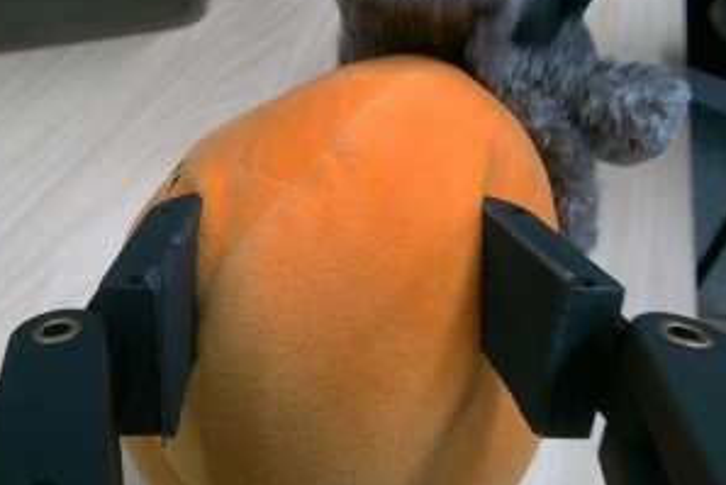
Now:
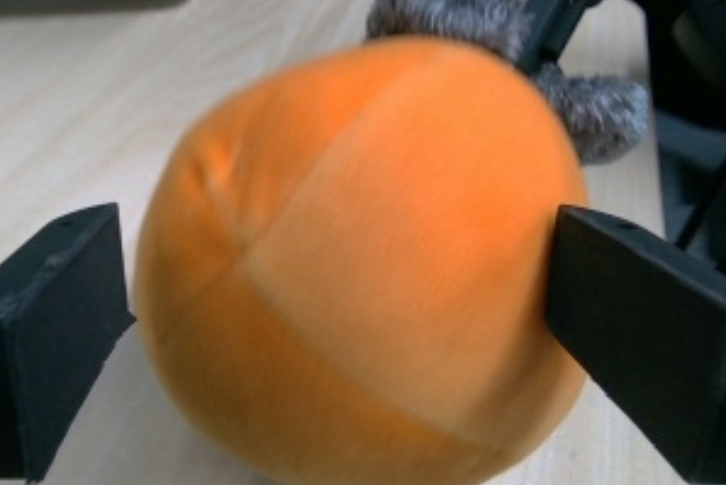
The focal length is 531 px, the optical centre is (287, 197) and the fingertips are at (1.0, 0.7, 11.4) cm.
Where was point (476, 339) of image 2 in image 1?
[407, 394]
